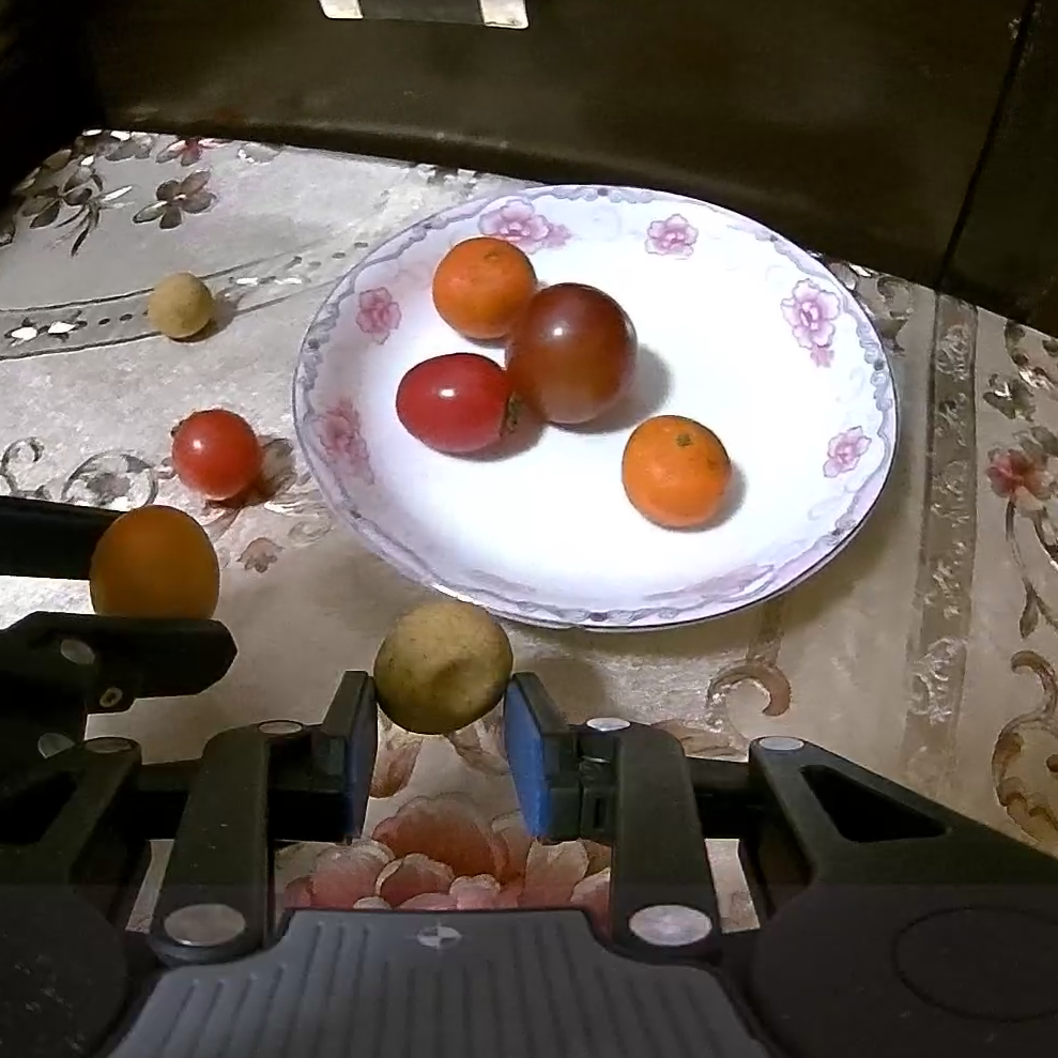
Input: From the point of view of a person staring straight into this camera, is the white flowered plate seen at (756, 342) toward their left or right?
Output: left
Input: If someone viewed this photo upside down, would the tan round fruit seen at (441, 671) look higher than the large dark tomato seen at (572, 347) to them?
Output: yes
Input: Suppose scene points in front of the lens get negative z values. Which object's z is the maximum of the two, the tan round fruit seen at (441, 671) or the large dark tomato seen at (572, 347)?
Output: the tan round fruit
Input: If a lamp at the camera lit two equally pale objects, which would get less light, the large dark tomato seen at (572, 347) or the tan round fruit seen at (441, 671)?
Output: the large dark tomato
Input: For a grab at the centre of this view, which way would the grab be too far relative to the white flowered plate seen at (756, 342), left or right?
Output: left
